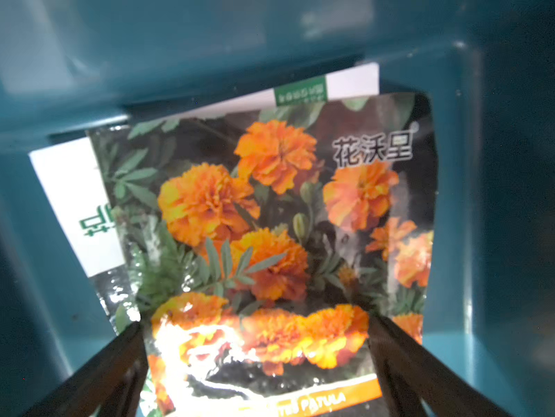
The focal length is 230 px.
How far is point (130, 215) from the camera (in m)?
0.08
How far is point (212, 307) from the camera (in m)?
0.09
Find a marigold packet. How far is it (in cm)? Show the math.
Pixel: (272, 212)
Endpoints: (141, 278), (431, 245)
Apparent size = sqrt((431 - 141)^2 + (278 - 245)^2) = 292 px
Physical size ≈ 10.9 cm
Depth = focal length * physical size / apparent size = 230 * 10.9 / 292 = 8.6 cm
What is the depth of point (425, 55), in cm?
7.9
